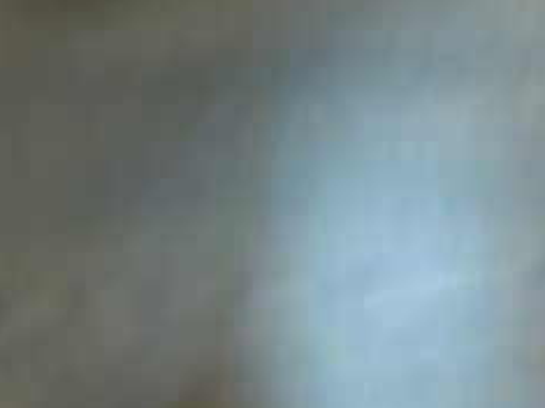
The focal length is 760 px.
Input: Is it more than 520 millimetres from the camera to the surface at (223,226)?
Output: No.
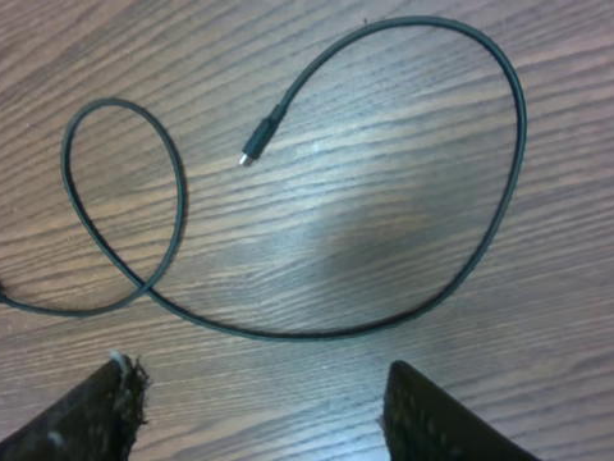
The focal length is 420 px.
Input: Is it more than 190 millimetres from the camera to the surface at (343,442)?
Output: Yes.
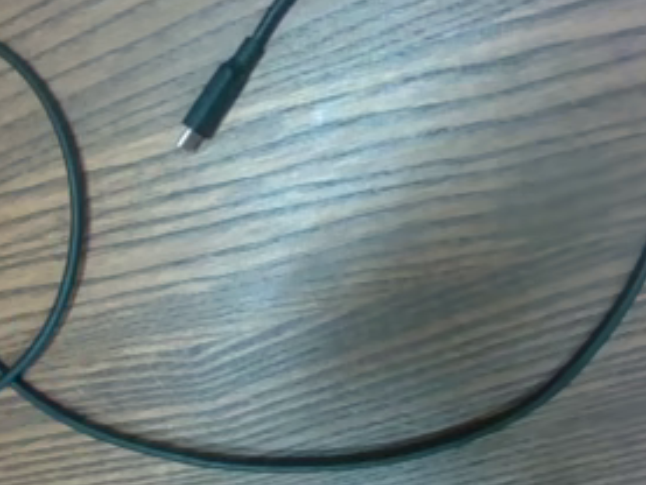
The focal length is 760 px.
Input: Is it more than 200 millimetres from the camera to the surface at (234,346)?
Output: Yes.
